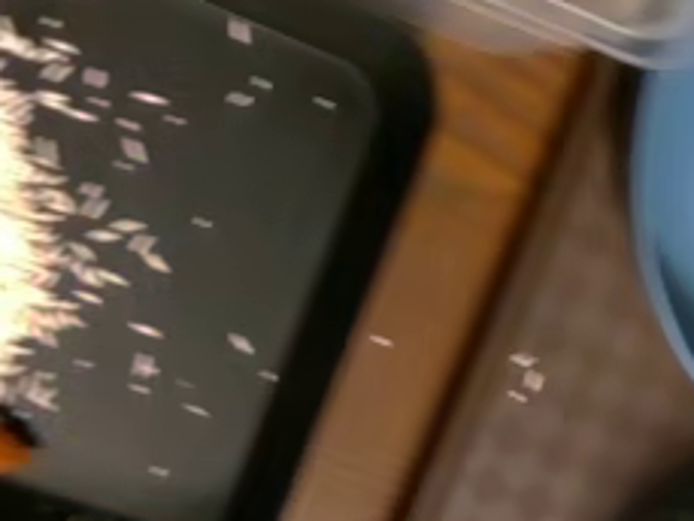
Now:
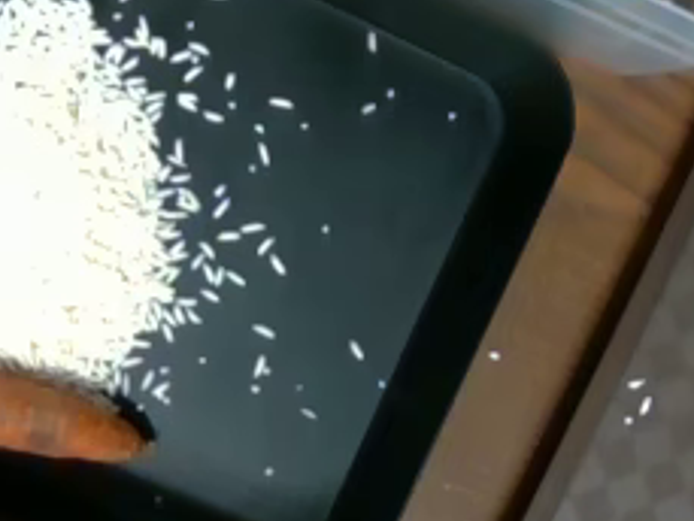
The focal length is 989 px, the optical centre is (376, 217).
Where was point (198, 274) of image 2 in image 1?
[77, 276]
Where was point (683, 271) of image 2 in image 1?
[563, 246]
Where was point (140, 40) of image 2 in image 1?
[5, 41]
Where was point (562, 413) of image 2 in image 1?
[452, 394]
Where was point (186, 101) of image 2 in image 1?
[56, 101]
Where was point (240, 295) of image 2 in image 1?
[123, 295]
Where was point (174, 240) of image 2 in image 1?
[51, 244]
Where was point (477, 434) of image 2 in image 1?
[368, 420]
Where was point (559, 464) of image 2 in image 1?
[451, 445]
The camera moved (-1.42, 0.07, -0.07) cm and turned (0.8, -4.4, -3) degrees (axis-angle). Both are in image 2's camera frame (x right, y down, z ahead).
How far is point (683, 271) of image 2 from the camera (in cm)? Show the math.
In image 1: (563, 246)
Lens distortion: small
With the camera's turn undone = (563, 246) rotated by (-0.8, 4.4, 3) degrees = (641, 272)
Shift in x = 641 - 683 = -42 px
Pixels from centre = 641 - 376 = 265 px
Depth = (focal length * move right - pixels from centre * move ahead) / shift = (989 * (-1.42) - 265 * (-0.07)) / (-42) = (-1404.38 - (-18.55)) / (-42) = -1385.83 / (-42) = 33.0 cm
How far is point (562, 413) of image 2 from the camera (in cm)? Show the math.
In image 1: (452, 394)
Lens distortion: small
With the camera's turn undone = (452, 394) rotated by (-0.8, 4.4, 3) degrees = (519, 416)
Shift in x = 519 - 562 = -43 px
Pixels from centre = 519 - 376 = 143 px
Depth = (focal length * move right - pixels from centre * move ahead) / shift = (989 * (-1.42) - 143 * (-0.07)) / (-43) = (-1404.38 - (-10.01)) / (-43) = -1394.37 / (-43) = 32.4 cm
